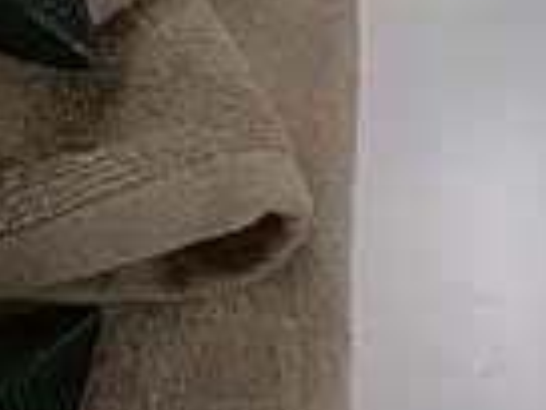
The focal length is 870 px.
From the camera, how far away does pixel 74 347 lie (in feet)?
0.618

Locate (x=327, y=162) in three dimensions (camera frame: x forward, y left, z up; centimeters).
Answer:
(24.5, -1.6, 1.2)

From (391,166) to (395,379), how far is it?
77 mm

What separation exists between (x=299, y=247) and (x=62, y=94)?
0.067 meters

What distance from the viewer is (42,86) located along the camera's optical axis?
0.705 ft

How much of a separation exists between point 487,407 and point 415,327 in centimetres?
3.1

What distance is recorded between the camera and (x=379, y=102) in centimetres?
30.3

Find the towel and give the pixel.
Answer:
(206, 126)

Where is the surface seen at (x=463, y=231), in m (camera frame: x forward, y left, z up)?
(0.284, -0.064, -0.009)

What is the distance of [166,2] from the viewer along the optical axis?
0.238 meters

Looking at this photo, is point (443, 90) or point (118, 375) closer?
point (118, 375)

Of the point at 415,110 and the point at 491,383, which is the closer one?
the point at 491,383

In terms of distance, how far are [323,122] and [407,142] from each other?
5.3cm

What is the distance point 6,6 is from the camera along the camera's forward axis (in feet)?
0.565

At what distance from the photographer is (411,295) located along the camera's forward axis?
0.854 feet

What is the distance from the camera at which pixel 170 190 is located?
184 mm

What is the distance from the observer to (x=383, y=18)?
0.331 metres
